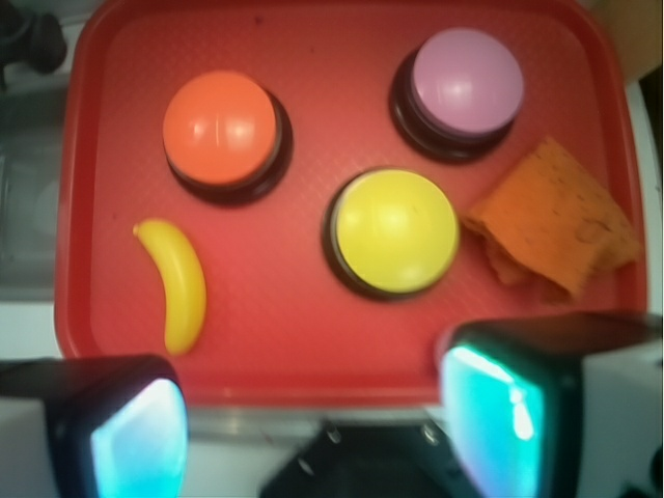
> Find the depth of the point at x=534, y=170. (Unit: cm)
Close to 20.3 cm.
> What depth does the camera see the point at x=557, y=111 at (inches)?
I'd say 9.2 in.
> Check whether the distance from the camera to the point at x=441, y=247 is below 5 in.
Nope.
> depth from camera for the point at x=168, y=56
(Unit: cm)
Depth: 24.0 cm.
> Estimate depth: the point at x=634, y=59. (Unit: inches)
8.6 in.
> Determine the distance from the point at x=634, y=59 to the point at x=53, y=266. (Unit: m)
About 0.456 m.
